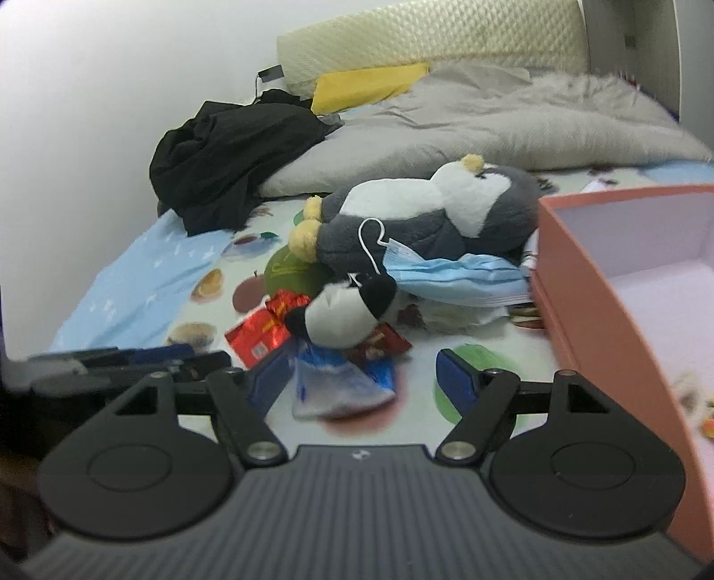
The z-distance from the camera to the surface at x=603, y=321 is 7.2 in.
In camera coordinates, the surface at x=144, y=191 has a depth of 48.4 in.
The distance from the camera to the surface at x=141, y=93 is 44.4 in.
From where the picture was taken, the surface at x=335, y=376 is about 11.2 in away.
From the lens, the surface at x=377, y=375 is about 11.8 in away.
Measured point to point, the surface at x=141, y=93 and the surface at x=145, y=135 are 8.5 in apart.
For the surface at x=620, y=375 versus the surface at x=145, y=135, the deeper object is the surface at x=145, y=135.
